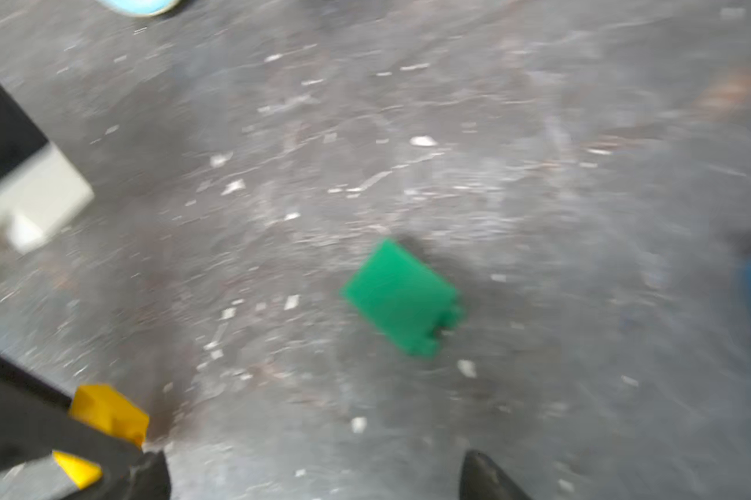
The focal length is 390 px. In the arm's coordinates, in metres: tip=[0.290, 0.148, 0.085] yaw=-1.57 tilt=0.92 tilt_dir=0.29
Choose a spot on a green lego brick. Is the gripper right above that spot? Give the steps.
Green lego brick: pixel (402, 296)
Spot straight below the gripper: (384, 453)
Offset right in the image ≈ 0.014 m
Offset up in the image ≈ 0.056 m
Image right, in the arm's axes = (cos(yaw), sin(yaw)) = (cos(-1.57), sin(-1.57)) = (0.001, -1.000)
Image up, in the arm's axes = (-sin(yaw), cos(yaw)) = (1.000, 0.001)
Move = offset right × image right + offset up × image up = 0.014 × (0.001, -1.000) + 0.056 × (1.000, 0.001) = (0.056, -0.014) m
Target = tip + move = (0.290, 0.148) + (0.056, -0.014) = (0.346, 0.134) m
Length of the move = √(0.056² + (-0.014)²) = 0.058 m
Lined up (within 0.02 m)? 0.058 ≥ 0.02, so no
